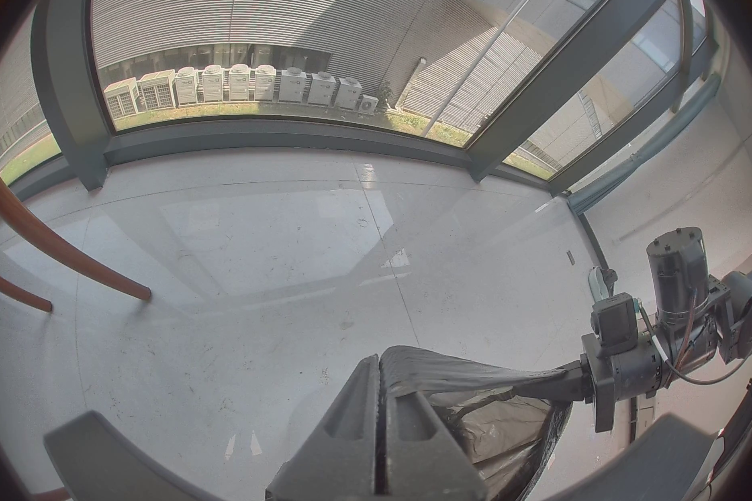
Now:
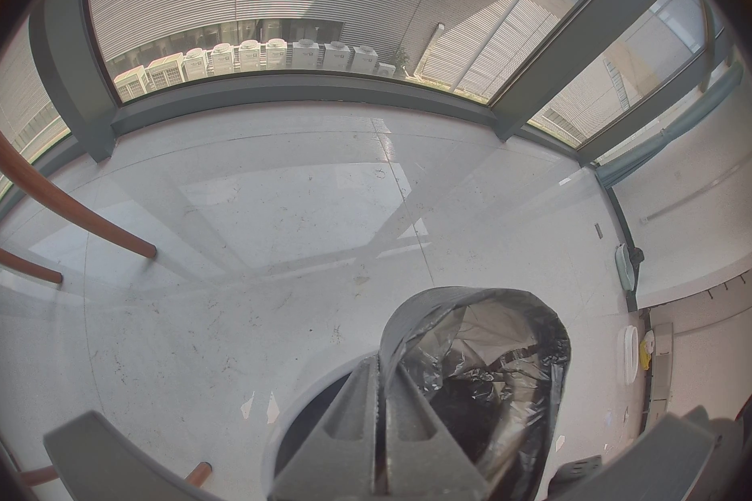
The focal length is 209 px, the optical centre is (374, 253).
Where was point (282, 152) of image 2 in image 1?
[271, 201]
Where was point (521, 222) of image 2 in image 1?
[493, 259]
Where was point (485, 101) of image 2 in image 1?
[462, 141]
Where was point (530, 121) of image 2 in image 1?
[505, 160]
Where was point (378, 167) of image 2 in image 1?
[361, 215]
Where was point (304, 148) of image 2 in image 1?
[292, 197]
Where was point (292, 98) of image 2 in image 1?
[281, 145]
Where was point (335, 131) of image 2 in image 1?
[321, 179]
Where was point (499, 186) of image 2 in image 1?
[472, 226]
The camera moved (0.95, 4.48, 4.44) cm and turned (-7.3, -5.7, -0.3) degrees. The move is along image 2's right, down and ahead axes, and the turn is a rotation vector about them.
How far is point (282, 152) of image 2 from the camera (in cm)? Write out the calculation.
In image 1: (271, 201)
Lens distortion: too large to triangulate
Depth by eye ~ 44.2 cm
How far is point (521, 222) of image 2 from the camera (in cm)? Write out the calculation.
In image 1: (493, 259)
Lens distortion: too large to triangulate
Depth by eye ~ 65.4 cm
